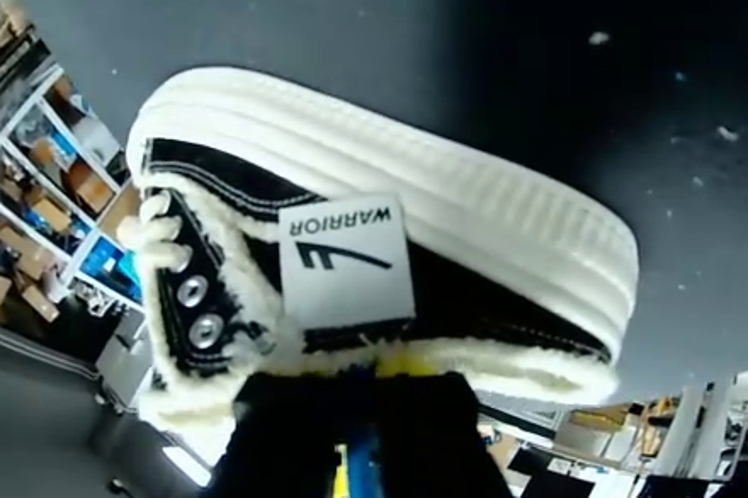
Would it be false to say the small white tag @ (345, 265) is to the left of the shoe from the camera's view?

no

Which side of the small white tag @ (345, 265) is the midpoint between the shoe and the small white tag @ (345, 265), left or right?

right

